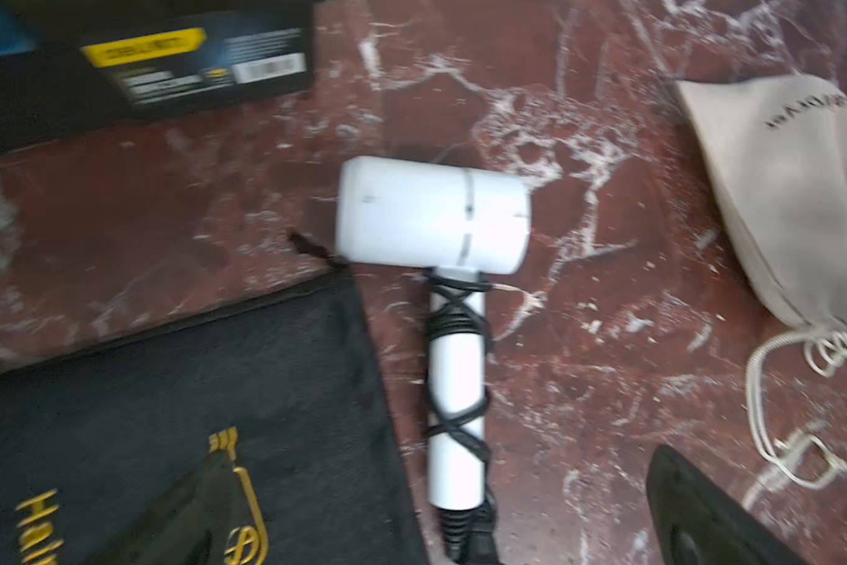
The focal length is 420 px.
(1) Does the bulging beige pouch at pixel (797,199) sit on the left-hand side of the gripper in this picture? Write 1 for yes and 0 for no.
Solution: 0
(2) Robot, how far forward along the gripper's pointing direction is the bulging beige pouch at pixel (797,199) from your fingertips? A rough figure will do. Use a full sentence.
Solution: The gripper's remaining advance to be level with the bulging beige pouch at pixel (797,199) is 10 inches.
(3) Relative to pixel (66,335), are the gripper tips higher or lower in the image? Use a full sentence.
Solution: In the image, the gripper tips appear lower than pixel (66,335).
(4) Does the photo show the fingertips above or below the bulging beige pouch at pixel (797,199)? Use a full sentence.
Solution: The fingertips appear below the bulging beige pouch at pixel (797,199) in the photo.
